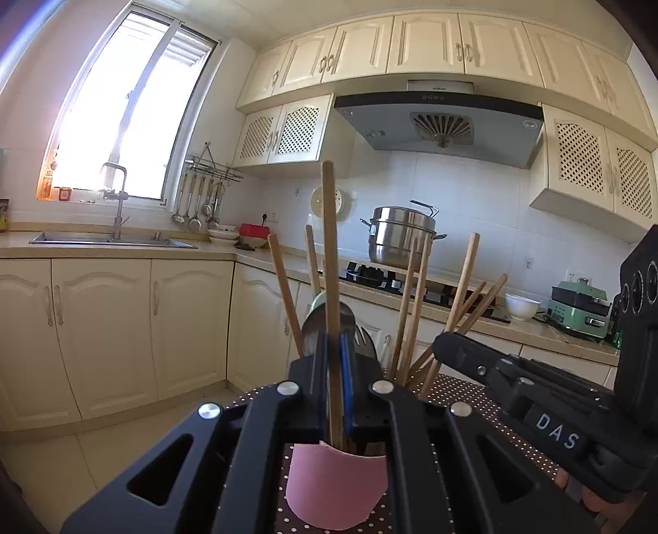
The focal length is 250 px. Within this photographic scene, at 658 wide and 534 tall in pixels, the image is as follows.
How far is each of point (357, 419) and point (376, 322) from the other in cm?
77.1

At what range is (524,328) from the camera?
2.053ft

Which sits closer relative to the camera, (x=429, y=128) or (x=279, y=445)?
(x=279, y=445)

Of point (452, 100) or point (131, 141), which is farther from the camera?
point (131, 141)

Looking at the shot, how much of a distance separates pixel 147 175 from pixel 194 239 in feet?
1.767

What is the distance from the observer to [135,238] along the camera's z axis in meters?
1.047

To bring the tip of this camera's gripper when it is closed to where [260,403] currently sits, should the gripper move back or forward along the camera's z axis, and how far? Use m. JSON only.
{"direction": "back", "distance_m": 0.061}

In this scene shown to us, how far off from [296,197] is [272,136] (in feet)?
1.532

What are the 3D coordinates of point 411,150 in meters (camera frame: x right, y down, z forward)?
(0.462, -0.726, 1.278)

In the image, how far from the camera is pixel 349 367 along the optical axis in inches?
3.63

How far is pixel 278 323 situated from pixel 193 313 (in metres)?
0.392

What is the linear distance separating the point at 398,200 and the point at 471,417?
1.414 meters

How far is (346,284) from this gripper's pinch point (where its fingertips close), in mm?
769

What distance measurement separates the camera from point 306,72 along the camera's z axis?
1130 millimetres

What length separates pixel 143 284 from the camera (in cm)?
77.0

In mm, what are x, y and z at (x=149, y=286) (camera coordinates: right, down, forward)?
(-696, 38, 793)

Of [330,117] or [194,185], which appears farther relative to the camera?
[194,185]

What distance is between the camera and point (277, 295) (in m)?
1.028

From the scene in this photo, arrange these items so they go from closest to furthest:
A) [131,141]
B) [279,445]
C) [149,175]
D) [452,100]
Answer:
[279,445], [452,100], [131,141], [149,175]

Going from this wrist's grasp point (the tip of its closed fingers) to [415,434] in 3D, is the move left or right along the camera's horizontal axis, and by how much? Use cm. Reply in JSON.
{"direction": "right", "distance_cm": 2.3}

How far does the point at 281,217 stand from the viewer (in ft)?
5.802

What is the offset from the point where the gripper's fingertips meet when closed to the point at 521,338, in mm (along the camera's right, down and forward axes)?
(561, 147, 444)

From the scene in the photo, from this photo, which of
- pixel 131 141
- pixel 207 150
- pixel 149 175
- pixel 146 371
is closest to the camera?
pixel 146 371

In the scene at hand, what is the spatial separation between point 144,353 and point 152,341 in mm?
68

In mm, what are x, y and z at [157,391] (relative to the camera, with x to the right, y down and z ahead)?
(-787, 525, 870)

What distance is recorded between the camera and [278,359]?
1.041 meters

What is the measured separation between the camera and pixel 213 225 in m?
1.548
